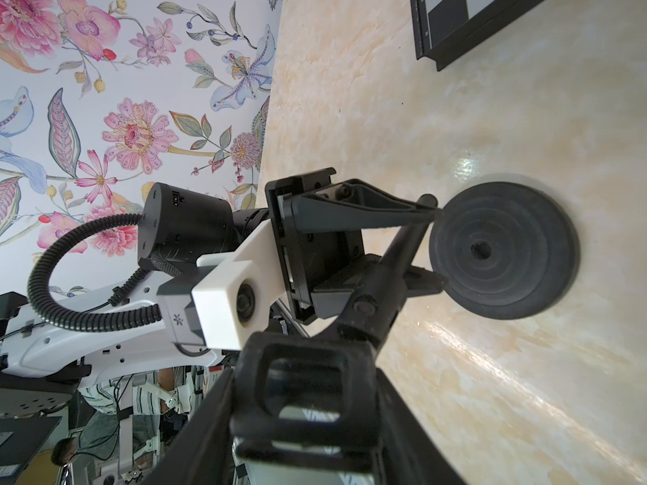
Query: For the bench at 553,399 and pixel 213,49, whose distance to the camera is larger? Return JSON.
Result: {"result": "pixel 213,49"}
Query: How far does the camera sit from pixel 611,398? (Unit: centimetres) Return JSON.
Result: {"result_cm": 21.3}
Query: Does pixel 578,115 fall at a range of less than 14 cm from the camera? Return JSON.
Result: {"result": false}
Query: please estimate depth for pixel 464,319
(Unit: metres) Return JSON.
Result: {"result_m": 0.291}
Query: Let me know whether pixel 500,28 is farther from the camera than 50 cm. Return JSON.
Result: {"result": false}
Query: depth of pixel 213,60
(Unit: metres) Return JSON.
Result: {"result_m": 0.611}
